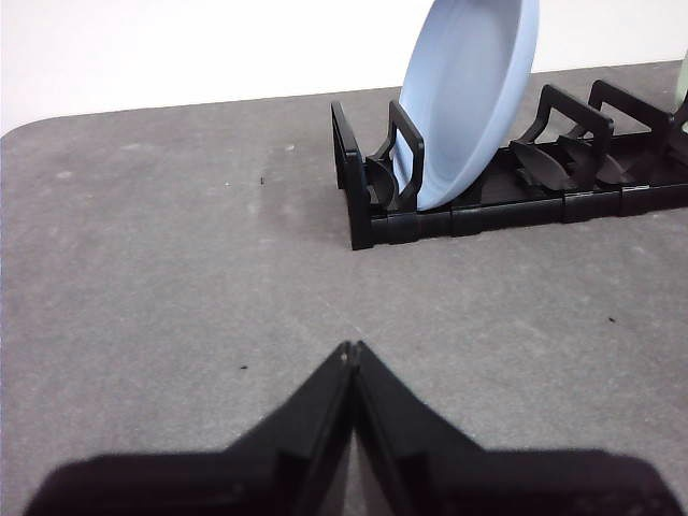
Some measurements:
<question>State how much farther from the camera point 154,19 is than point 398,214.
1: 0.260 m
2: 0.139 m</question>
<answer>1</answer>
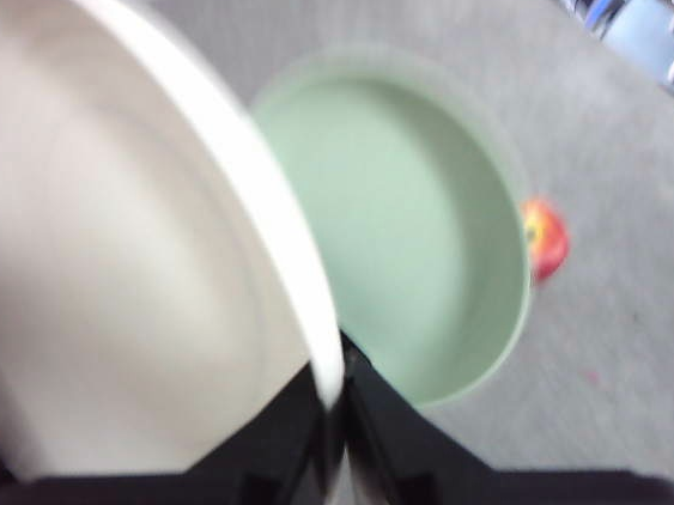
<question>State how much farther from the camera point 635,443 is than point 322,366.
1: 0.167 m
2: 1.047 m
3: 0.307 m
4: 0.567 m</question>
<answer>3</answer>
